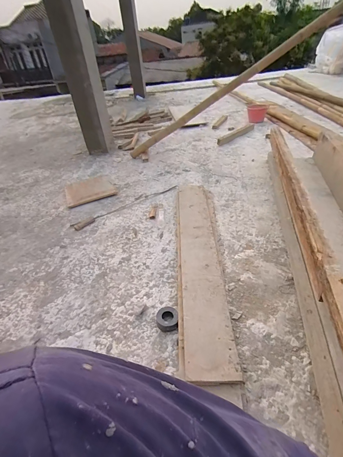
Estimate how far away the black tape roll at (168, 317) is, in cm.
97.4
